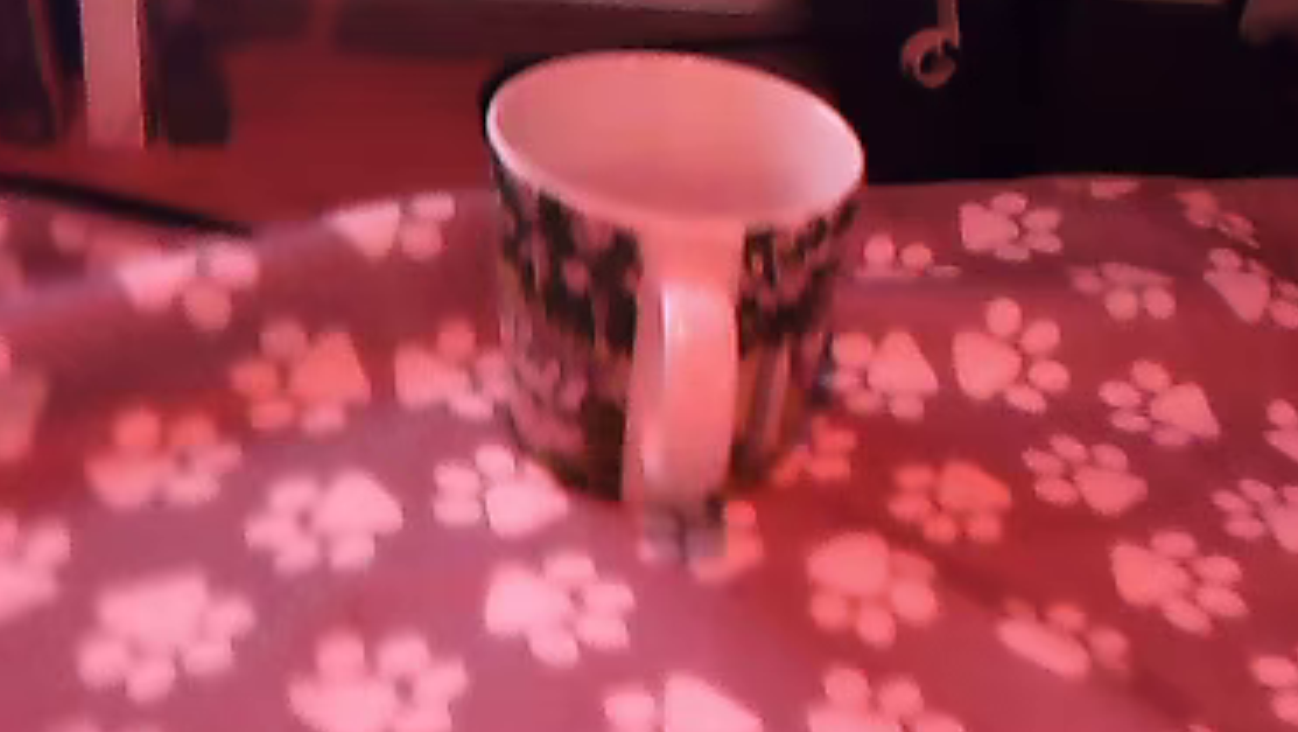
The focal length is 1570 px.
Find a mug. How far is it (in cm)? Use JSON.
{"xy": [638, 274], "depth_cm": 32.2}
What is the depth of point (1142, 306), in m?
0.44
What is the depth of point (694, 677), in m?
0.32
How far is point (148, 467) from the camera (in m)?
0.35
